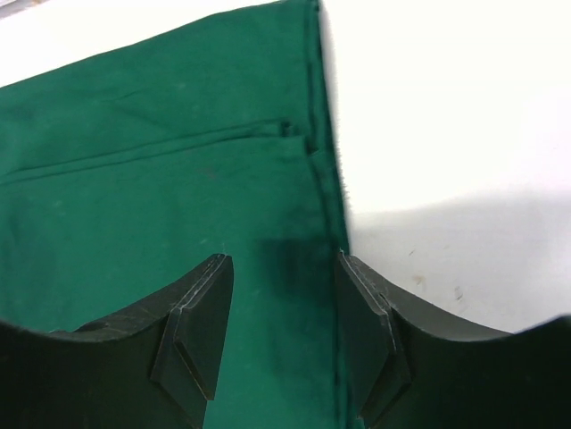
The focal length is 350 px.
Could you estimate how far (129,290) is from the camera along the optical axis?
0.665 feet

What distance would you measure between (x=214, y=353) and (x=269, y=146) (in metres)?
0.089

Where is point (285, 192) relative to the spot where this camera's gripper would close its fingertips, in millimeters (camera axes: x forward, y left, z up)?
(10, -4, 28)

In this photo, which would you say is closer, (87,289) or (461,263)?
(461,263)

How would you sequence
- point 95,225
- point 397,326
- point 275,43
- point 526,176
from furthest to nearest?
point 95,225, point 275,43, point 526,176, point 397,326

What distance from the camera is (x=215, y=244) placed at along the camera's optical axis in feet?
0.578

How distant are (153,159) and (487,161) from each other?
157mm

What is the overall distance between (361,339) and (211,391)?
0.051 metres

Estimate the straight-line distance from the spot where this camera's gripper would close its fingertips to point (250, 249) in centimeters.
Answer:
2.3

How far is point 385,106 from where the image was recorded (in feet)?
0.479

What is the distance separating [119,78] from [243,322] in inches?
5.74

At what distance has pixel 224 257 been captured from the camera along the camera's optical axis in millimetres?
138

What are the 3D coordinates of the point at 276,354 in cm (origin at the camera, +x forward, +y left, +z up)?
(16.1, 0.3, -6.5)

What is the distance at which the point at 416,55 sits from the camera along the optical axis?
14.0 centimetres

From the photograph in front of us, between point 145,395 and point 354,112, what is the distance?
12.9 centimetres

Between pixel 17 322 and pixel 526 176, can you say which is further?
pixel 17 322

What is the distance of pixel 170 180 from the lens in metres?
0.184

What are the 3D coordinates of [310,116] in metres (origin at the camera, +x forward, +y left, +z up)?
(0.151, -0.012, 0.041)

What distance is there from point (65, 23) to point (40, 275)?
15.4 cm

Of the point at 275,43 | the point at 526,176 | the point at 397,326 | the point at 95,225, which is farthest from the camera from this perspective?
the point at 95,225

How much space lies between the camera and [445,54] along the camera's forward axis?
0.446 ft

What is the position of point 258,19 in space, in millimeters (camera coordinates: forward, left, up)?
(155, 11, 86)

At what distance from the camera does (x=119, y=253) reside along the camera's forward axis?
0.203 m

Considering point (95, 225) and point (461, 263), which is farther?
point (95, 225)

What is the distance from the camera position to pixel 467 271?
0.141 metres

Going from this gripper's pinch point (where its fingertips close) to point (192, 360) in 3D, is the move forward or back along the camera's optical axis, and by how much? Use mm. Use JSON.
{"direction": "back", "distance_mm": 60}

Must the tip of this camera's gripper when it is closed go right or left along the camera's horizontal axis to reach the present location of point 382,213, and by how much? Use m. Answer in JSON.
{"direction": "right", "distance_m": 0.045}
